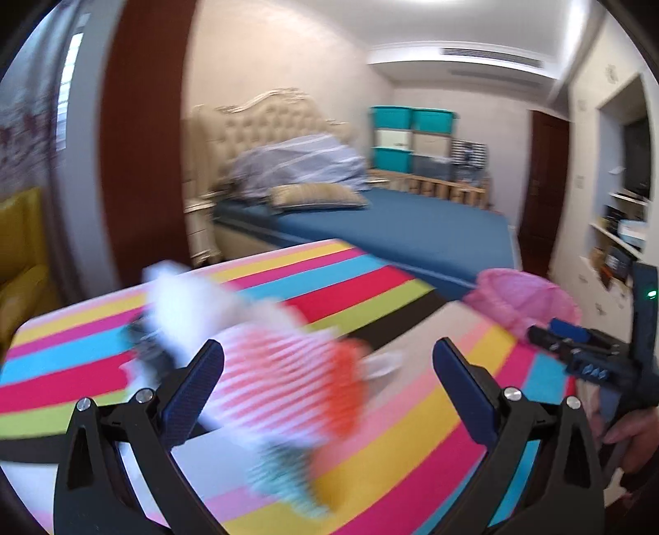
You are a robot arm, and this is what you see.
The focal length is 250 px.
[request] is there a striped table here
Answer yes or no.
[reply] Yes.
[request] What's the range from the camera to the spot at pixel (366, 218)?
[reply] Around 1.32 m.
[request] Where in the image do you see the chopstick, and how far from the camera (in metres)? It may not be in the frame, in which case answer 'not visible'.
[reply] not visible
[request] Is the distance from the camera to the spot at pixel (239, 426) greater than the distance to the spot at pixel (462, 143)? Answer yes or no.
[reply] No.
